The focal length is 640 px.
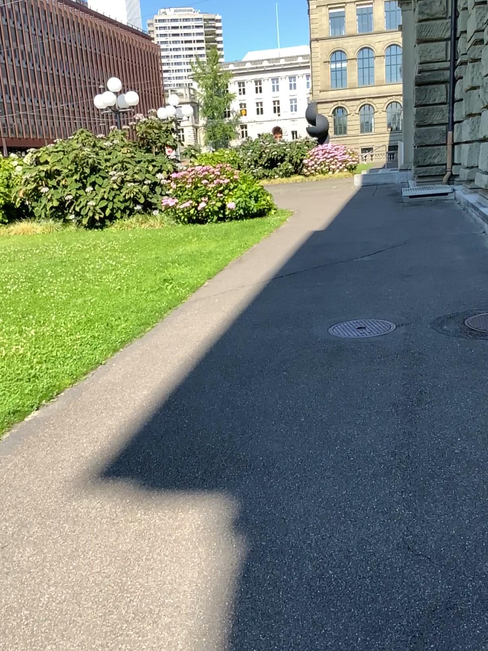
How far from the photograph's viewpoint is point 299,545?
2.48 meters

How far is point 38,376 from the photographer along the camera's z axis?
4.54m

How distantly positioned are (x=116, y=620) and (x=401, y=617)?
946 millimetres

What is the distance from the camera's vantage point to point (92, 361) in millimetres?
4874

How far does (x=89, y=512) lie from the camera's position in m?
2.86

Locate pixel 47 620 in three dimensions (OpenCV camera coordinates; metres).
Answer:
(-0.67, 1.01, 2.20)

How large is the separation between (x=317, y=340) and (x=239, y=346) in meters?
0.61

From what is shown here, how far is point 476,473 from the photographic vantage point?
2.85 m

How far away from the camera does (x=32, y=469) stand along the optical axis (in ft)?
10.8

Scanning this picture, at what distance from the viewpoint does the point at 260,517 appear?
269cm

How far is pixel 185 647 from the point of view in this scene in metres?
2.04

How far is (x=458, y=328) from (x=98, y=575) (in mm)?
3421

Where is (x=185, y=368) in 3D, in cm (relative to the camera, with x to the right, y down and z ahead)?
(-42, 31, 463)

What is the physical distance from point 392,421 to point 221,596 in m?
1.56

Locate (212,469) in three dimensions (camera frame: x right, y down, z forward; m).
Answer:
(-0.15, 0.71, 3.15)

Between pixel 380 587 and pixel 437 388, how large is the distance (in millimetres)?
1847

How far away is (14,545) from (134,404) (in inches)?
57.5

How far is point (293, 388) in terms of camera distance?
407 cm
